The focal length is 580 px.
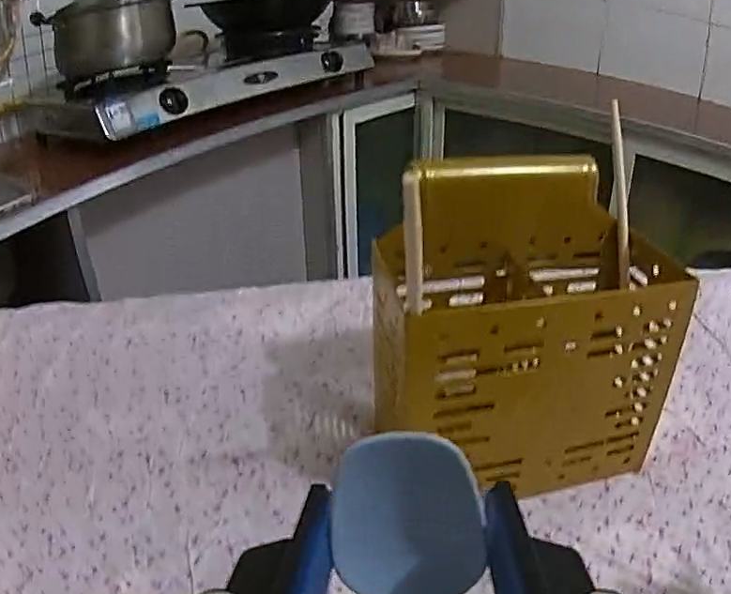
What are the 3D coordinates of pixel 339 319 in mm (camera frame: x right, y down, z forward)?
(-21, 17, 452)

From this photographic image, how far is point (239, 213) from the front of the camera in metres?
1.145

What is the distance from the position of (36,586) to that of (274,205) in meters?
1.040

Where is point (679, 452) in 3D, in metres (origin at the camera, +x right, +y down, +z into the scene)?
(0.199, 0.096, 0.319)

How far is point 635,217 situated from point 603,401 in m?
1.046

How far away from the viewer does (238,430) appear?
34.7 centimetres

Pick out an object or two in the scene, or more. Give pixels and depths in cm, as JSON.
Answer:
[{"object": "light blue spoon", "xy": [408, 553], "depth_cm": 11.0}, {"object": "flowered tablecloth", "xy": [77, 445], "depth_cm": 33.4}, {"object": "yellow slotted utensil holder", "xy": [532, 351], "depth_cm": 24.6}]

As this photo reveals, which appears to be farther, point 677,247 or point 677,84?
point 677,84

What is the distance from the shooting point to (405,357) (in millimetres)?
238

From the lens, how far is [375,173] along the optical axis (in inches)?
54.08

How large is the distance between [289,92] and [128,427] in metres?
0.979

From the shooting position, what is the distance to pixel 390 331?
263 mm

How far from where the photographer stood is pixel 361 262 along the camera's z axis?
1.439 meters

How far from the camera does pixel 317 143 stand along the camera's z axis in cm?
120.8

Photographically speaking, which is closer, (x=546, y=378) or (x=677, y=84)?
(x=546, y=378)

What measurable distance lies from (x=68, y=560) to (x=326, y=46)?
4.104 ft

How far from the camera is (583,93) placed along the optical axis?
127.8 centimetres

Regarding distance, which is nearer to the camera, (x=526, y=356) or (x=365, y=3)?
(x=526, y=356)
